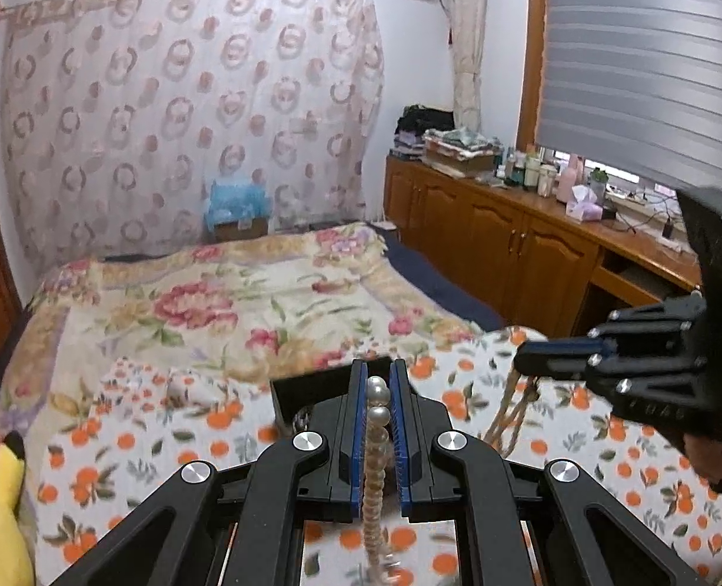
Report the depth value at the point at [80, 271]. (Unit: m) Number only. 1.053
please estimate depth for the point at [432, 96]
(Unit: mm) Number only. 2166
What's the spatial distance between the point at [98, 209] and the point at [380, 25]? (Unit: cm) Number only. 200.8
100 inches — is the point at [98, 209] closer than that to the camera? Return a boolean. True
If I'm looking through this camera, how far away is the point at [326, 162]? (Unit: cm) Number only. 209.8
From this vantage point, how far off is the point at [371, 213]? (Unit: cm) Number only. 242.7
